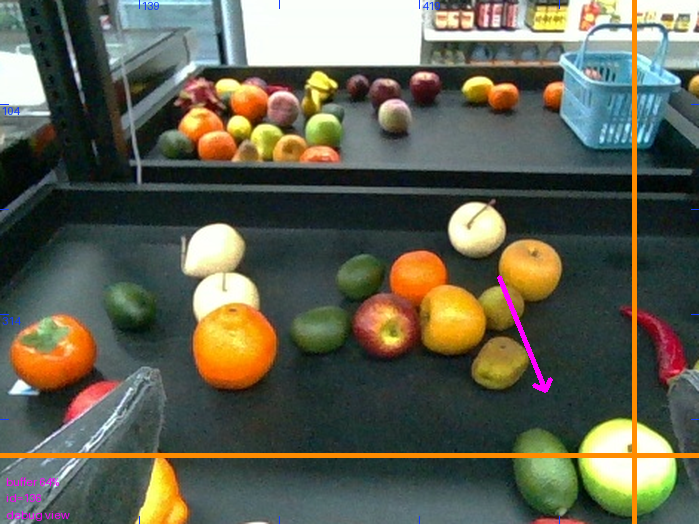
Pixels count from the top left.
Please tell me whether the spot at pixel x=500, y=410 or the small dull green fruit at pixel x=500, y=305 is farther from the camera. small dull green fruit at pixel x=500, y=305
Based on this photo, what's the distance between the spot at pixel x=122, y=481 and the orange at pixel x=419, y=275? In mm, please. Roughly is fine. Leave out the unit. 728
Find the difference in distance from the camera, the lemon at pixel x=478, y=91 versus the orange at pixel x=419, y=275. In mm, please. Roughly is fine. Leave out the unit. 881
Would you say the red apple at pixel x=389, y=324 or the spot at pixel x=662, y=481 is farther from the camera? red apple at pixel x=389, y=324
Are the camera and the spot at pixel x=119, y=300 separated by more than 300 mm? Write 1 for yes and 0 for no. 1
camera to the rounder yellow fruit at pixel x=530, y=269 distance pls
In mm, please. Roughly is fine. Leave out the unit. 826
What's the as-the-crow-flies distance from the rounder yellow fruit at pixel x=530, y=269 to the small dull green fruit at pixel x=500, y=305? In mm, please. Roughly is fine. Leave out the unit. 91
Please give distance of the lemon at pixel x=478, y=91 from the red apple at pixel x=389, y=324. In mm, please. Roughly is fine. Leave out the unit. 1162
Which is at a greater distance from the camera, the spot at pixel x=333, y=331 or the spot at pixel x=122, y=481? spot at pixel x=333, y=331
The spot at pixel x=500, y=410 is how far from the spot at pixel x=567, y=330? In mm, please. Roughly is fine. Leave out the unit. 188
